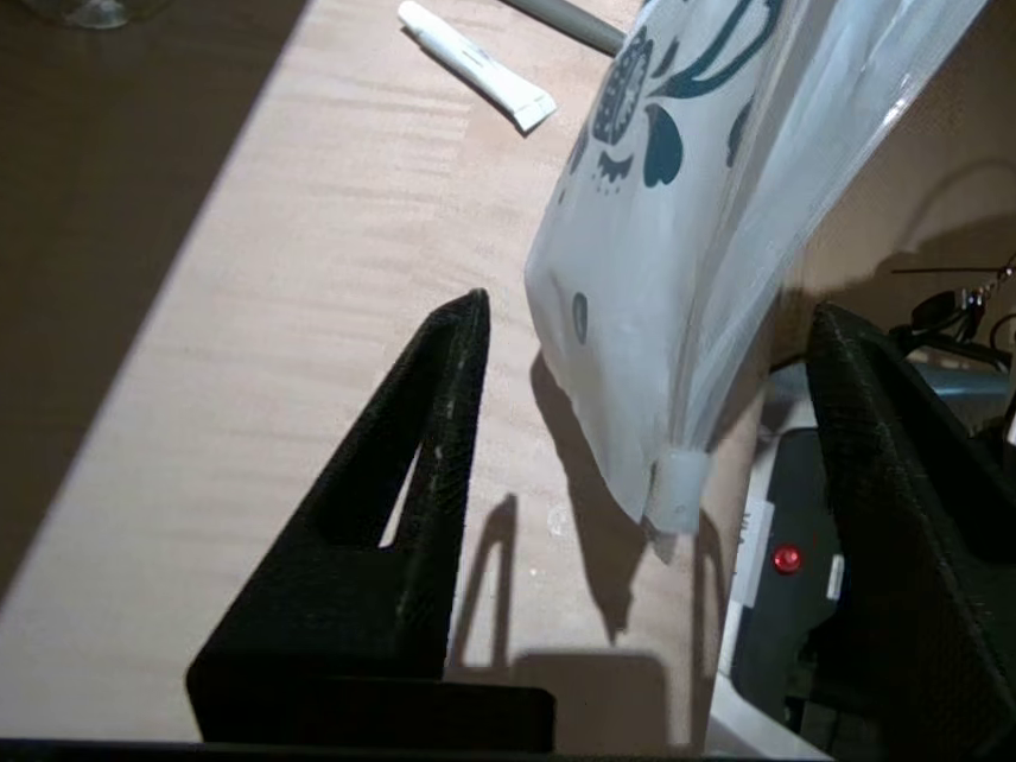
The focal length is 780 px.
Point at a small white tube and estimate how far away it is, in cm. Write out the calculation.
Location: (508, 89)
Edges: (405, 1), (543, 119)
Apparent span = √((543 − 405)² + (119 − 1)²) = 182 px
Actual span ≈ 7.3 cm
Distance = focal length × actual span ÷ apparent span = 780 × 7.3 ÷ 182 = 31.3 cm
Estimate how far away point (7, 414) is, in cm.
24.4
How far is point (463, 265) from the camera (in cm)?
27.1
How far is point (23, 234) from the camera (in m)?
0.268
